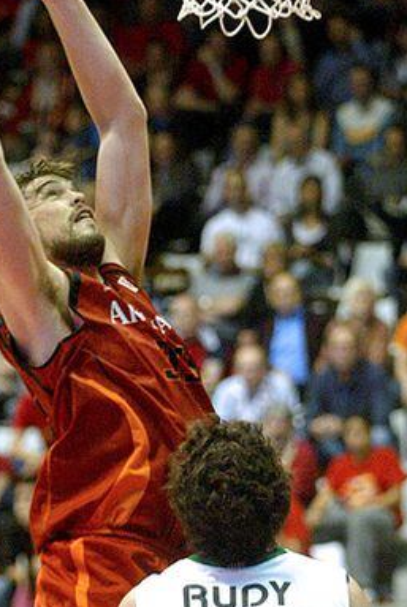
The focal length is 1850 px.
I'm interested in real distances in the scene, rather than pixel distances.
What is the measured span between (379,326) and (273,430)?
118cm

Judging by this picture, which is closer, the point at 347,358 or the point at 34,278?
the point at 34,278

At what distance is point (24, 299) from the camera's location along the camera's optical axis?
13.7 feet

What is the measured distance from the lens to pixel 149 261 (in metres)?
12.5

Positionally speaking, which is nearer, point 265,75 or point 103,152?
point 103,152

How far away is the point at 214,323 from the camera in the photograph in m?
11.3

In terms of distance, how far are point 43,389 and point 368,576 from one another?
5.76 metres

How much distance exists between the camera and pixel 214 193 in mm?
12585

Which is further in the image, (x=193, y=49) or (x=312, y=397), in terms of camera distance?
(x=193, y=49)

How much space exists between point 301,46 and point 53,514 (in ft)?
31.0

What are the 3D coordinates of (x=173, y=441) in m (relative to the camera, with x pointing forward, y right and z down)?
(4.33, -0.07, 0.32)

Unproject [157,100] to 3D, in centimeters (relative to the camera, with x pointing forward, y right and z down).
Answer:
(1335, -33, -147)

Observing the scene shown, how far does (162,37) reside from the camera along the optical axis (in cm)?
1405

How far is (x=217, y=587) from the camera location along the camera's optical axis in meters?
3.59

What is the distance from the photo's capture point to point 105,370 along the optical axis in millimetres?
4318

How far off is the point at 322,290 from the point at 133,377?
23.8 ft

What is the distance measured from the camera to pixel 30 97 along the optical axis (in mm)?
14384

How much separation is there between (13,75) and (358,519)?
6.17 m

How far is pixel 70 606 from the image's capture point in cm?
426

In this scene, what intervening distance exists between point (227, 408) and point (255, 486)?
22.7ft

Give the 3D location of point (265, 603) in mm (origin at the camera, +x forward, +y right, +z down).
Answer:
(3555, 119, 577)

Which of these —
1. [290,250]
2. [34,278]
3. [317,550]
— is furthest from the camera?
[290,250]

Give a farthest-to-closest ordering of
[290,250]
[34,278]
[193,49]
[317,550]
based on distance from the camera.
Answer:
[193,49]
[290,250]
[317,550]
[34,278]
